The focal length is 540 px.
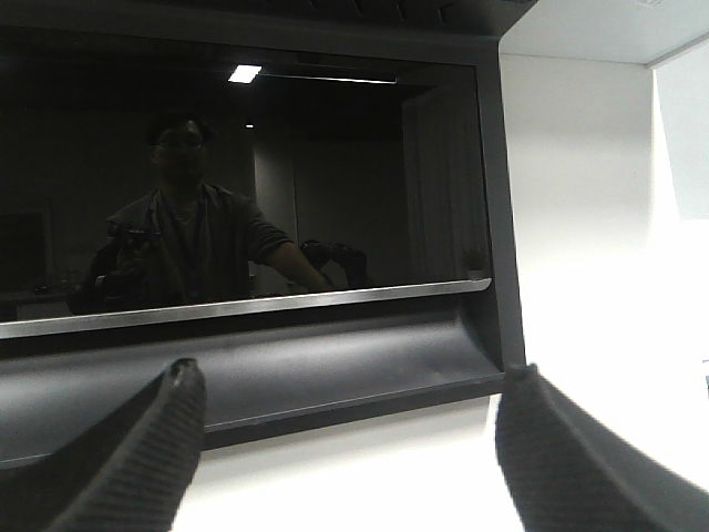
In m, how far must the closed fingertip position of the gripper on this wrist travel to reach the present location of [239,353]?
0.442

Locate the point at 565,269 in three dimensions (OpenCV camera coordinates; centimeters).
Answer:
(28.5, 3.5, 74.4)

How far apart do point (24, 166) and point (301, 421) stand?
33.7 cm

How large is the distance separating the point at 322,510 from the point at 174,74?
472 millimetres

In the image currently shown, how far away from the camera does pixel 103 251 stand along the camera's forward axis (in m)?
0.499

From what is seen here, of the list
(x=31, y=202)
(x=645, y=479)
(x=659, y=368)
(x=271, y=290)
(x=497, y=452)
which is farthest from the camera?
(x=659, y=368)

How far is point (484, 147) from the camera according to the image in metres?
0.620

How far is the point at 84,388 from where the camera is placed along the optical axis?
0.480 m

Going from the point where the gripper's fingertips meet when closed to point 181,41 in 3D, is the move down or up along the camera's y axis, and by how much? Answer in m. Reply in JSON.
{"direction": "up", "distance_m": 0.215}

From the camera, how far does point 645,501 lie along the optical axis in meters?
0.068

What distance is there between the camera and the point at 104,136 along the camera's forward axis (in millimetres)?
508

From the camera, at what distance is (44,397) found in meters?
0.467

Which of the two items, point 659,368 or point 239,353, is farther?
point 659,368

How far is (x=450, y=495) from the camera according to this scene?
2.112ft

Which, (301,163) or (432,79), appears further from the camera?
(432,79)

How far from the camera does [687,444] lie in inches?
31.11

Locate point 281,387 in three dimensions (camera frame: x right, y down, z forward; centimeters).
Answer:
(-7.1, 13.9, 53.1)

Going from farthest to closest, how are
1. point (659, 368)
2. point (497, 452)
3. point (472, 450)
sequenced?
point (659, 368)
point (472, 450)
point (497, 452)

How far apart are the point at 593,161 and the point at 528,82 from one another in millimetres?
147

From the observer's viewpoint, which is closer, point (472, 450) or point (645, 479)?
point (645, 479)

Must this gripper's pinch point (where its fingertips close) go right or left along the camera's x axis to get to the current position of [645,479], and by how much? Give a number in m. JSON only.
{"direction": "right", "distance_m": 0.039}

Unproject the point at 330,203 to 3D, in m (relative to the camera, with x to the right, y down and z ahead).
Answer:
(-0.027, -0.044, 0.592)

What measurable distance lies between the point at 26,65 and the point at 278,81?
0.229 m

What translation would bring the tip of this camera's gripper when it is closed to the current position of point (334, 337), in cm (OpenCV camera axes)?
(-2.2, 6.6, 46.0)

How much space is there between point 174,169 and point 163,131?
37 millimetres

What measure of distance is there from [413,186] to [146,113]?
29.4 centimetres

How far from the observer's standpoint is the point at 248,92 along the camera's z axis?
1.852ft
